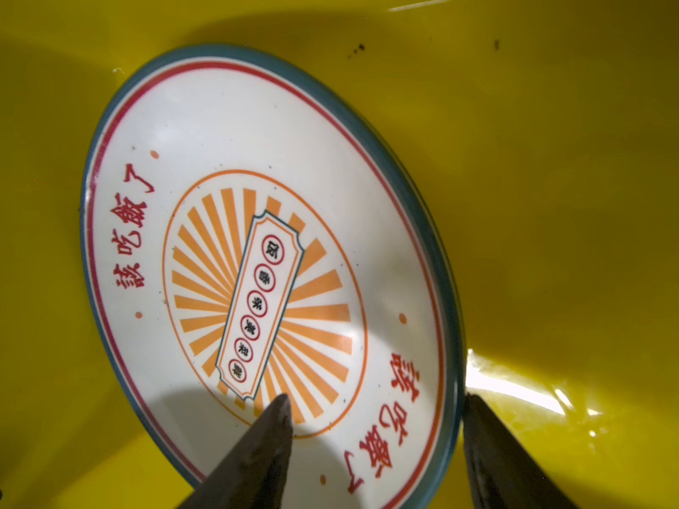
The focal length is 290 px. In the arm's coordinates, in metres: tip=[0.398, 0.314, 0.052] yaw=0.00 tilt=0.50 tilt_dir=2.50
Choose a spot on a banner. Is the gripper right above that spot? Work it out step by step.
Banner: pixel (260, 303)
Where the gripper would land: (389, 386)
Gap right in the picture: about -0.065 m
Gap up in the picture: about 0.019 m
Picture right, in the arm's axes = (cos(yaw), sin(yaw)) = (cos(0.00), sin(0.00)) = (1.000, 0.000)
Picture up, in the arm's axes = (-sin(yaw), cos(yaw)) = (0.000, 1.000)
Move = gap right * picture right + gap up * picture up = -0.065 * (1.000, 0.000) + 0.019 * (0.000, 1.000) = (-0.065, 0.019) m
New position = tip + move = (0.398, 0.314) + (-0.065, 0.019) = (0.333, 0.333) m
Length of the move = sqrt((-0.065)^2 + 0.019^2) = 0.068 m
Lined up (within 0.02 m)? 0.068 >= 0.02, so no
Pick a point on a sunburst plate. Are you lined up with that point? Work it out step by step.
Sunburst plate: pixel (131, 145)
Where the gripper would land: (389, 386)
Gap right in the picture: about -0.119 m
Gap up in the picture: about 0.086 m
Picture right, in the arm's axes = (cos(yaw), sin(yaw)) = (cos(0.00), sin(0.00)) = (1.000, 0.000)
Picture up, in the arm's axes = (-sin(yaw), cos(yaw)) = (0.000, 1.000)
Move = gap right * picture right + gap up * picture up = -0.119 * (1.000, 0.000) + 0.086 * (0.000, 1.000) = (-0.119, 0.086) m
New position = tip + move = (0.398, 0.314) + (-0.119, 0.086) = (0.279, 0.400) m
Length of the move = sqrt((-0.119)^2 + 0.086^2) = 0.147 m
Lined up (within 0.02 m)? 0.147 >= 0.02, so no
